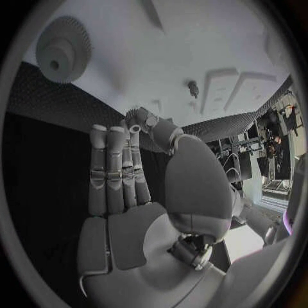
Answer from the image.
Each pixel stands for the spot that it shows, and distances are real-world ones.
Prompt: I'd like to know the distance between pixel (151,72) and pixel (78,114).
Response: 6.1 inches

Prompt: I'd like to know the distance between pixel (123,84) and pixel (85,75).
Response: 2.1 inches

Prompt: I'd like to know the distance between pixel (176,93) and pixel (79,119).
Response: 8.0 inches

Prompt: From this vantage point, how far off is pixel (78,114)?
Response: 5.2 inches

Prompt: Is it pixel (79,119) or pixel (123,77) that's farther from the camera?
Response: Pixel (79,119)

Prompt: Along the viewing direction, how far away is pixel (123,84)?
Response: 4.0 inches

